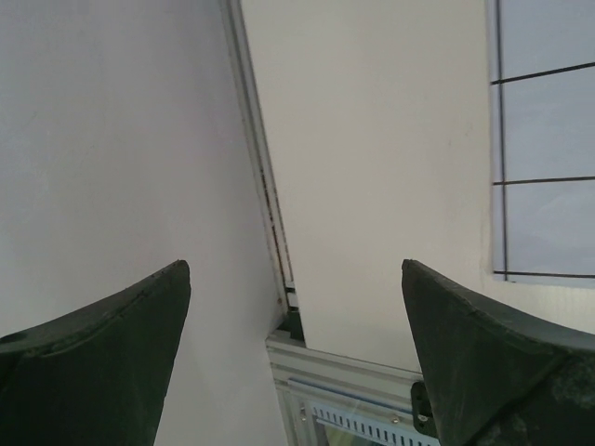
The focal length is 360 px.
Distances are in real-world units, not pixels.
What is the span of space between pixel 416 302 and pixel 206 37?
1.358 ft

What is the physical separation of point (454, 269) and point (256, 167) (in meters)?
0.278

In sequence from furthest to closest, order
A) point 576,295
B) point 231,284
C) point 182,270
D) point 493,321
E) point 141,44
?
point 231,284, point 141,44, point 576,295, point 182,270, point 493,321

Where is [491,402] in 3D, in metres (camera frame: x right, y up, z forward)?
(0.043, -0.041, 0.081)

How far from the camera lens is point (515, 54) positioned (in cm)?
27.4

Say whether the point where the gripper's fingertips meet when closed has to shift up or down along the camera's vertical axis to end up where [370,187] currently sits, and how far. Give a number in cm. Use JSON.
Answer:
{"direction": "up", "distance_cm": 5.6}

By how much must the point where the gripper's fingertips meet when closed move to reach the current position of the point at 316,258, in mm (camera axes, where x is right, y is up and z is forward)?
(22, -24, 290)

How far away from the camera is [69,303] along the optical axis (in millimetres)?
307

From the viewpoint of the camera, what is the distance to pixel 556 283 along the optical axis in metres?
0.311

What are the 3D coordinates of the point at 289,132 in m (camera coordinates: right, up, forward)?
(-0.012, 0.101, 0.400)

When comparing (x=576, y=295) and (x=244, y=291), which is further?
(x=244, y=291)

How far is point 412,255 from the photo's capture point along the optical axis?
1.224 feet

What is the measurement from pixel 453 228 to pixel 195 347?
31.5 centimetres

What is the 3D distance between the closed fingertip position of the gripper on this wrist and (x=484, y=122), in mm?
240

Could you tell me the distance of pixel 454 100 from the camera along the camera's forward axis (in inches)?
12.05

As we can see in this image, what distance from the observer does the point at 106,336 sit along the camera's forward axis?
85mm

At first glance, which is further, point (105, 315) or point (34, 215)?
point (34, 215)

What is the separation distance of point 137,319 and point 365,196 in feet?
1.000

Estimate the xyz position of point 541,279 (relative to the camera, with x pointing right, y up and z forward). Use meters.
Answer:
(0.213, -0.049, 0.316)

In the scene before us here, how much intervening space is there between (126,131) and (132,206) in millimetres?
73

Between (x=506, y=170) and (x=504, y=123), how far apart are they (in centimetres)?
3.9

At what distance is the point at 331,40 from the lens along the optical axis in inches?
13.50

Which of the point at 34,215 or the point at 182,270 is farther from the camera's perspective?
the point at 34,215

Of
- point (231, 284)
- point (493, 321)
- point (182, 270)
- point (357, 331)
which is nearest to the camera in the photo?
point (493, 321)

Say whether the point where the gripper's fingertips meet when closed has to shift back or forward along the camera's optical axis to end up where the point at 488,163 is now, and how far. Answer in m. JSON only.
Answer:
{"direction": "forward", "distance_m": 0.159}

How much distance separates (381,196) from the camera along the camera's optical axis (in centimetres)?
36.9

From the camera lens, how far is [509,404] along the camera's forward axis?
0.244ft
